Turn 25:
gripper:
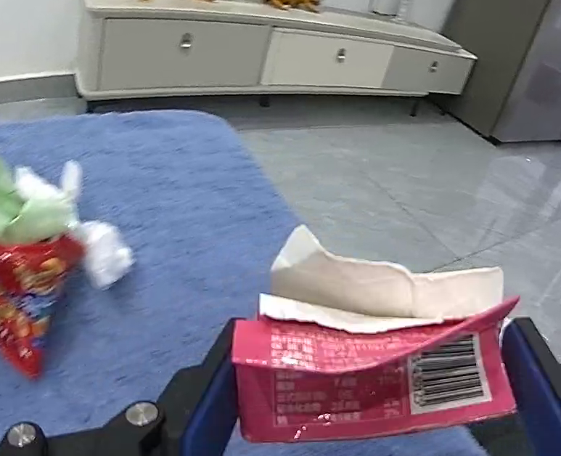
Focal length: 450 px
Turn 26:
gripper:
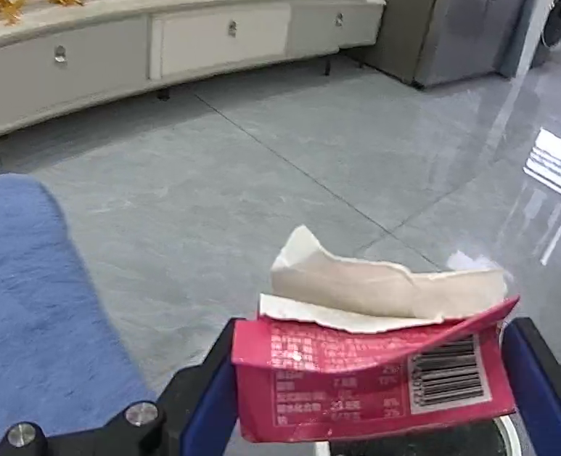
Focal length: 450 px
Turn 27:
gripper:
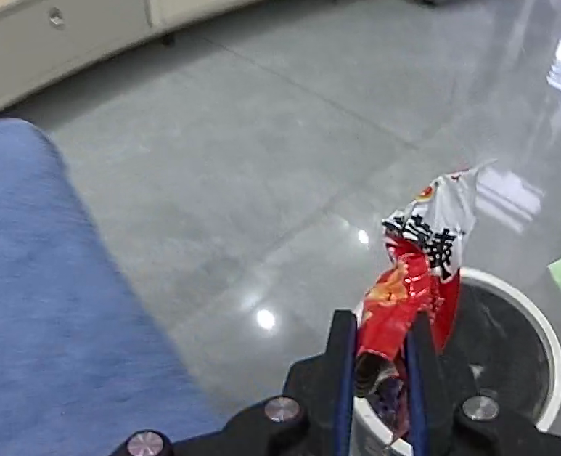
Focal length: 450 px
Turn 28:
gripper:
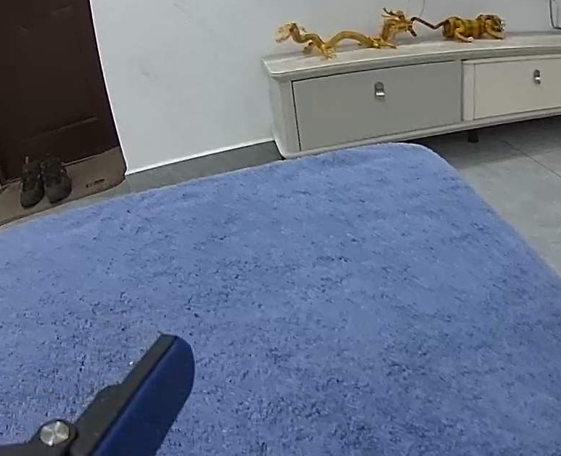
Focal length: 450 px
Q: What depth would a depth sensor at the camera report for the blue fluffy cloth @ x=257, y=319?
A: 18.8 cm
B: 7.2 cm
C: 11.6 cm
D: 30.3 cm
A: D
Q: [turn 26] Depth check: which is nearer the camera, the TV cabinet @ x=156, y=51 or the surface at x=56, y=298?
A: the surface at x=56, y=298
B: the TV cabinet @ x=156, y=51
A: A
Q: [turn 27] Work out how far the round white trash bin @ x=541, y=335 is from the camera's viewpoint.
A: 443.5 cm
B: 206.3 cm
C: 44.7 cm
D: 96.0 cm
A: C
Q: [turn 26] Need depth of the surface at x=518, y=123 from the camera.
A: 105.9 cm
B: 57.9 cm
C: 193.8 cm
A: C
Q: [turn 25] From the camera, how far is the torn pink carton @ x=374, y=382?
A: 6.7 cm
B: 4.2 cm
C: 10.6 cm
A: C
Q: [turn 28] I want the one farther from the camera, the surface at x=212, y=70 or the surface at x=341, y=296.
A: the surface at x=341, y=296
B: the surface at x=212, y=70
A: B
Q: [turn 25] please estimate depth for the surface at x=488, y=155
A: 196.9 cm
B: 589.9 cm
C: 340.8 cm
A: A
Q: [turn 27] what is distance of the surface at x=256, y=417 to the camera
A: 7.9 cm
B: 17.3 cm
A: A
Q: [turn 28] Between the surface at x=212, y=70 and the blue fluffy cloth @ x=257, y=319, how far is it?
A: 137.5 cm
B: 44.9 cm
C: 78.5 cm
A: A
